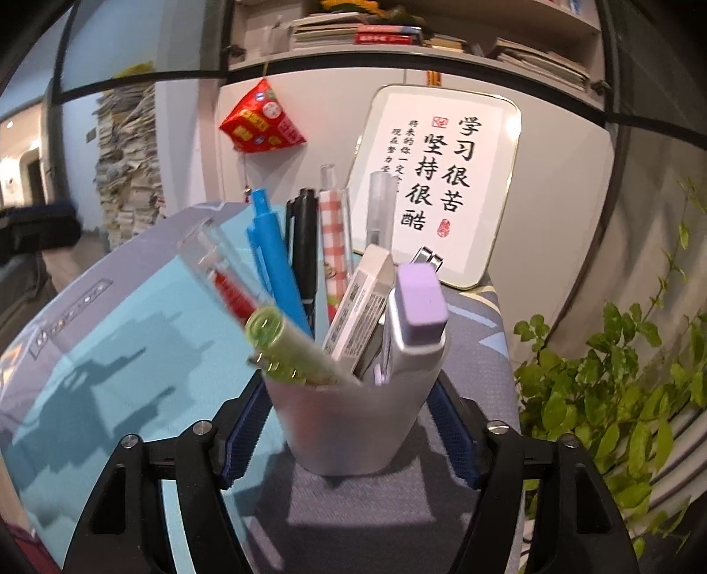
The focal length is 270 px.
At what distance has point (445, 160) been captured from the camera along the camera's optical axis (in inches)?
10.32

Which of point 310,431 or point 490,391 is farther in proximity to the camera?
point 490,391

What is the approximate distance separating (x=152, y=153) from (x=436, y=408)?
3.896 ft

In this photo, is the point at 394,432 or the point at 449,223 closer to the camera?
the point at 394,432

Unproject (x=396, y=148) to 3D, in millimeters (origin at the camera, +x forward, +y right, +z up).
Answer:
(287, 55, 184)

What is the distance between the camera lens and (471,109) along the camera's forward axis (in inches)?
9.25

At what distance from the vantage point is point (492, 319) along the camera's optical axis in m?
0.239

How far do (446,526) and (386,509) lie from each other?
0.035 meters

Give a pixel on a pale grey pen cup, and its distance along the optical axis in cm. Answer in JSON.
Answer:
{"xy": [349, 428], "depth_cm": 9.0}

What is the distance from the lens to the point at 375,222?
11.4cm

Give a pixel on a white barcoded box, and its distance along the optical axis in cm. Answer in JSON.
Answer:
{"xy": [363, 305], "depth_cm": 10.0}

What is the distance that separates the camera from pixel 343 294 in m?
0.114

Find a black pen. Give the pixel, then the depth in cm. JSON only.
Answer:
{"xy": [305, 230], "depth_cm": 10.6}

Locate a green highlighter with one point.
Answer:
(283,345)

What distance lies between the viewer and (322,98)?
0.500 meters

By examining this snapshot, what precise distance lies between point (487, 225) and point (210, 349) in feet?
0.939

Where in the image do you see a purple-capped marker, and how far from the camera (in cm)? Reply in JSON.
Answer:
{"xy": [420, 305], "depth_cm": 6.6}

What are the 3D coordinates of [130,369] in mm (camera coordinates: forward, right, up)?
(167, -183, -56)

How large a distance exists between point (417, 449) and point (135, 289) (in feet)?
1.099

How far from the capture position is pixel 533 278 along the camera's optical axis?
1.987ft

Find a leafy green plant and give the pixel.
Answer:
(619, 398)

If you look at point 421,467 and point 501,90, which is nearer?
point 421,467

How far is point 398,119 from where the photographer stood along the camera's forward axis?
0.279 meters
